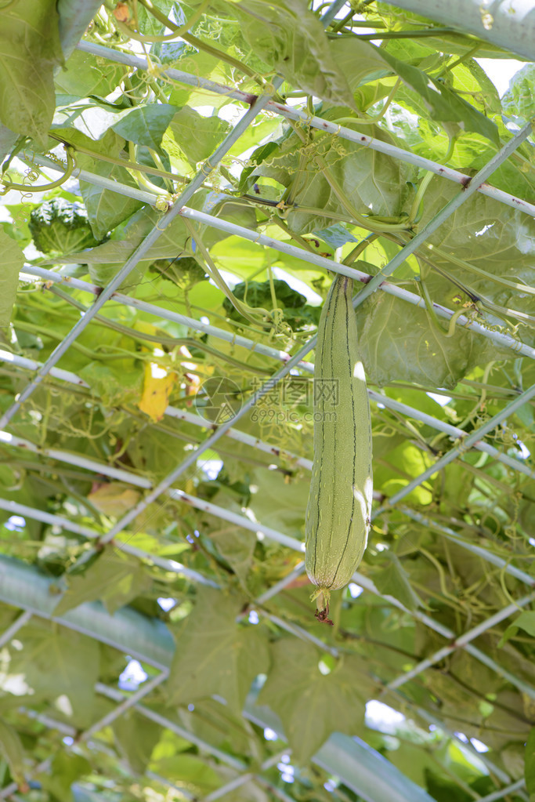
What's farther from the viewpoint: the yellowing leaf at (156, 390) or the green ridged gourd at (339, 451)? the yellowing leaf
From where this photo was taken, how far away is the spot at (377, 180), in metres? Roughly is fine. 1.29 m, roughly.
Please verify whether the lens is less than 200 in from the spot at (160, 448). yes
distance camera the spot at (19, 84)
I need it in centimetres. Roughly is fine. Estimated at 114 cm.
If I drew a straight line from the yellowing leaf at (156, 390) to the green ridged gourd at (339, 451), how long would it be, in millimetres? Just about 540 mm.
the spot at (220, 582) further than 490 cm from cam no
